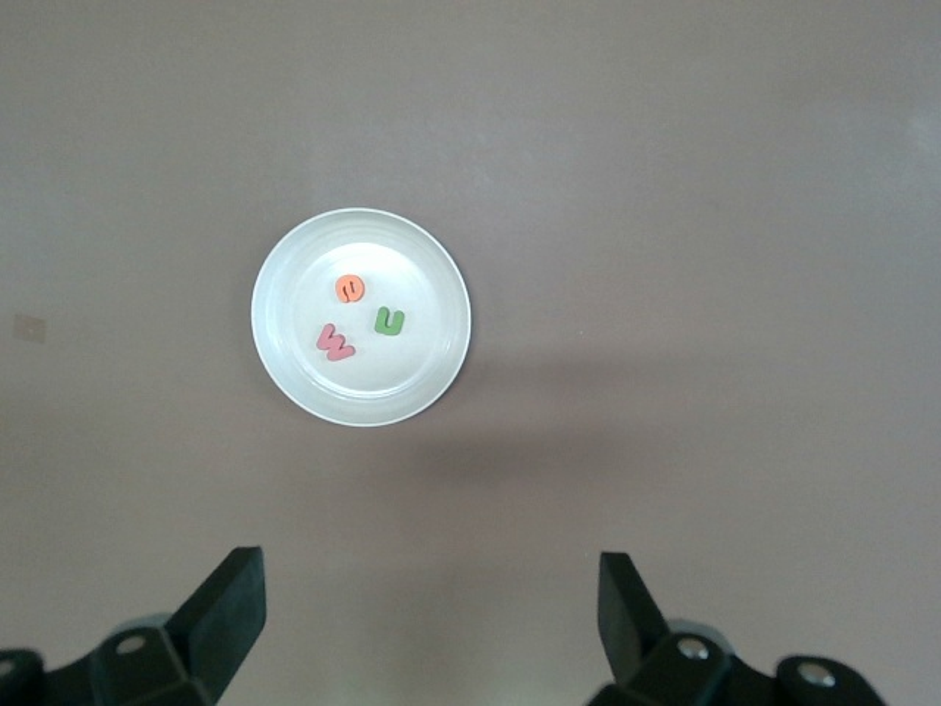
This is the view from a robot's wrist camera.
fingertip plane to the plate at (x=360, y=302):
38 centimetres
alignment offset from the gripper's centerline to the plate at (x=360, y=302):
left by 9 centimetres, then up by 7 centimetres
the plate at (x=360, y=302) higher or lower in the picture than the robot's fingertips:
higher
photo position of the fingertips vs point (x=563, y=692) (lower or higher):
higher
